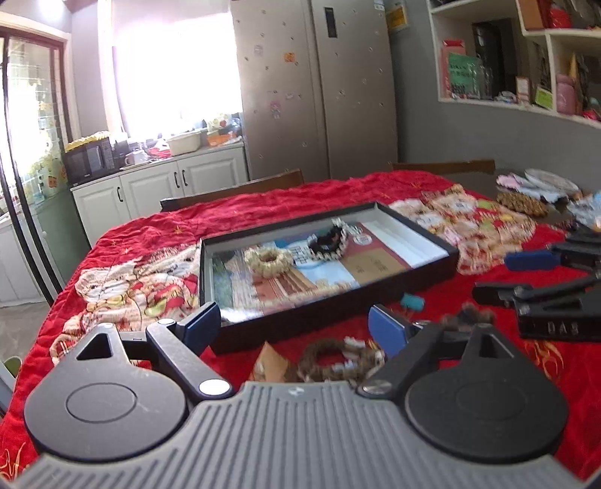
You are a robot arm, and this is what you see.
What is the distance between the point at 319,64 and the point at 318,334, measured point to point? Answer in metres. around 1.48 m
Estimate depth: the point at 212,120. Answer in metres. around 1.85 m
camera to the point at 381,22 distance pls
Answer in metres. around 1.25 m
Distance, the point at 381,22 to the point at 121,169? Answer in metres. around 1.98 m
Check whether the distance from the camera to the point at 319,64 exceeds 3 m. (Y/N) N
Seen from the camera, which is farther off, the point at 318,334 or the point at 106,425? the point at 318,334
Estimate depth: the point at 121,169. Answer in metres. around 1.65 m
